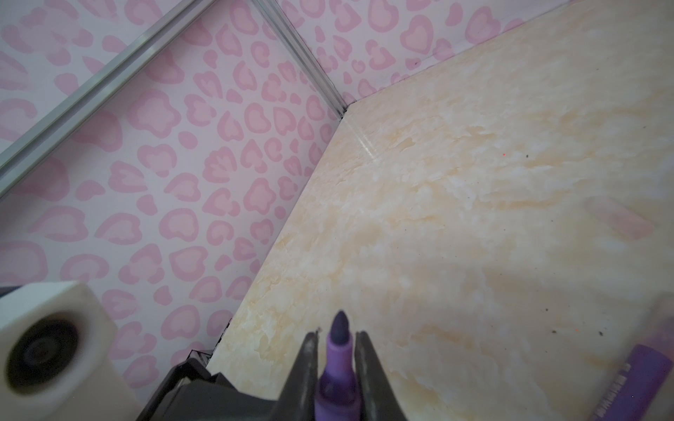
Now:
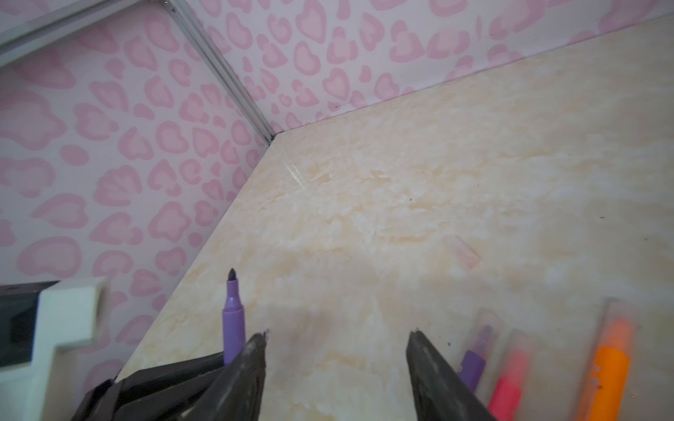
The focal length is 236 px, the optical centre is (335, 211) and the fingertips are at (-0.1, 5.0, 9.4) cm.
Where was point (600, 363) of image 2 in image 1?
out of view
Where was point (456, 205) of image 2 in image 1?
[605, 156]
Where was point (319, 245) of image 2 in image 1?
[406, 214]
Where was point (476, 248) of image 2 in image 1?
[646, 212]
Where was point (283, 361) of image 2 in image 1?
[375, 328]
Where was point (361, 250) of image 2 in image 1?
[459, 218]
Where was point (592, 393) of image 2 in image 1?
out of view
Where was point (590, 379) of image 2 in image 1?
out of view
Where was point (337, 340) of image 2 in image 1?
[435, 313]
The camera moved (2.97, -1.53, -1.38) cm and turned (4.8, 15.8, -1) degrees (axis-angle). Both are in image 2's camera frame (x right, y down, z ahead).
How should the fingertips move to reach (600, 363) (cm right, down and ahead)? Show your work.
In image 1: out of view, so can't triangulate
Estimated depth ≈ 16.2 cm
Right of the camera ≈ 18.3 cm
Down from the camera ≈ 9.8 cm
Offset = (right, down, depth) - fingertips = (18.3, 9.8, 16.2) - (-0.1, 5.0, 9.4) = (18.4, 4.8, 6.8) cm
Would the fingertips close on that exact spot? no
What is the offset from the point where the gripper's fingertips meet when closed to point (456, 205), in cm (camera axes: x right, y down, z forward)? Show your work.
In image 1: (605, 156)
Lens distortion: small
With the camera's turn undone = (605, 156) rotated by (-4.8, -15.8, 1) degrees = (487, 189)
Disparity in x = 487 - 456 = 31 px
Pixels from centre = 487 - 335 = 152 px
Depth = (focal length × move right - pixels from centre × move ahead) / disparity = (236 × 2.97 - 152 × (-1.38)) / 31 = (700.92 - (-209.76)) / 31 = 910.68 / 31 = 29.4 cm
Right of the camera = (x - centre x) × depth / focal length = (456 - 335) × 29.4 / 236 = 15.1 cm
Down from the camera = (y - centre y) × depth / focal length = (205 - 211) × 29.4 / 236 = -0.7 cm
Offset = (right, down, depth) - fingertips = (15.1, -0.7, 29.4) - (-0.1, 5.0, 9.4) = (15.2, -5.7, 20.0) cm
Would the fingertips close on that exact spot? no
